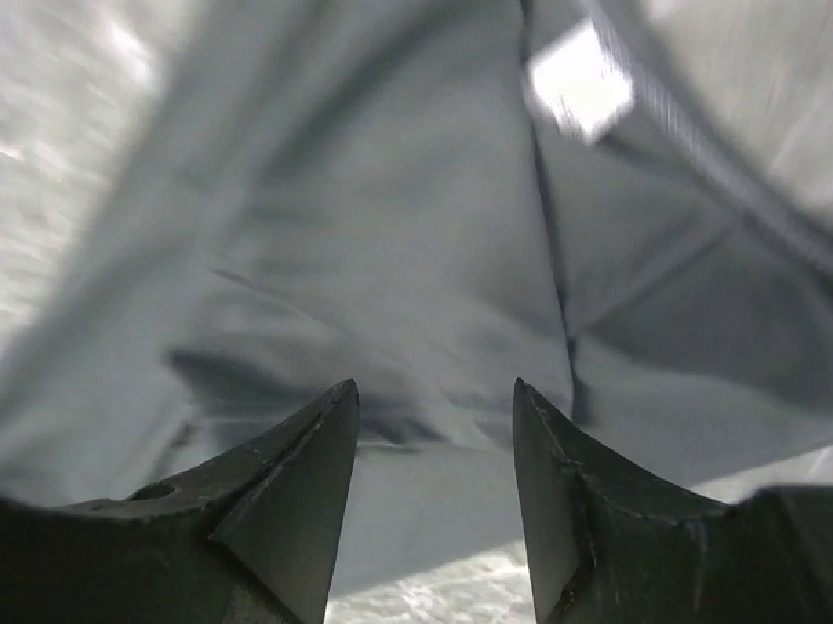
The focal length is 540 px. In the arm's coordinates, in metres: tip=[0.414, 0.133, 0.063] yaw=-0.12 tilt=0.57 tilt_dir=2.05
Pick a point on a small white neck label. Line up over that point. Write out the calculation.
Small white neck label: at (581, 90)
Going straight down, the gripper lands at: (486, 326)
Error right in the image ≈ 0.026 m
Error up in the image ≈ 0.077 m
Image right, in the arm's axes = (cos(yaw), sin(yaw)) = (cos(-0.12), sin(-0.12)) = (0.993, -0.120)
Image up, in the arm's axes = (-sin(yaw), cos(yaw)) = (0.120, 0.993)
Move = error right * image right + error up * image up = 0.026 * (0.993, -0.120) + 0.077 * (0.120, 0.993) = (0.035, 0.073) m
Goal = tip + move = (0.414, 0.133) + (0.035, 0.073) = (0.449, 0.206) m
Distance to move = sqrt(0.035^2 + 0.073^2) = 0.081 m
Lined up before the move (within 0.02 m)? 0.081 >= 0.02, so no
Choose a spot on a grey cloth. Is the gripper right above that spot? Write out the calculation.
Grey cloth: at (345, 203)
Going straight down, the gripper lands at: (486, 326)
Error right in the image ≈ -0.052 m
Error up in the image ≈ 0.041 m
Image right, in the arm's axes = (cos(yaw), sin(yaw)) = (cos(-0.12), sin(-0.12)) = (0.993, -0.120)
Image up, in the arm's axes = (-sin(yaw), cos(yaw)) = (0.120, 0.993)
Move = error right * image right + error up * image up = -0.052 * (0.993, -0.120) + 0.041 * (0.120, 0.993) = (-0.047, 0.047) m
Goal = tip + move = (0.414, 0.133) + (-0.047, 0.047) = (0.367, 0.180) m
Distance to move = sqrt((-0.047)^2 + 0.047^2) = 0.066 m
Lined up (within 0.02 m)? 0.066 >= 0.02, so no
